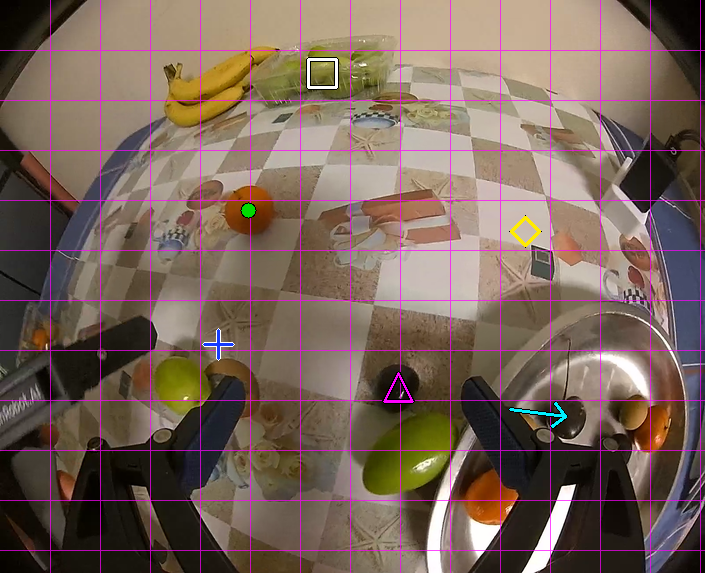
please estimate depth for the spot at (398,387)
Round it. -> around 0.13 metres
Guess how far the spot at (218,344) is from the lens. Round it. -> around 0.18 metres
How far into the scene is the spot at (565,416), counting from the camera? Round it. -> around 0.11 metres
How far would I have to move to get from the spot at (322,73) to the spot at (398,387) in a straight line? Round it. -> around 0.34 metres
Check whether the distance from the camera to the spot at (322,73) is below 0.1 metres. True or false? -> false
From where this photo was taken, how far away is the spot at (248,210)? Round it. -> around 0.18 metres
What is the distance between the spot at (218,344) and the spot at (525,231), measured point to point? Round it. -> around 0.25 metres
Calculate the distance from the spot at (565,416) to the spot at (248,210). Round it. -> around 0.25 metres
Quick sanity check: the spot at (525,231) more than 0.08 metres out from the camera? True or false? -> true
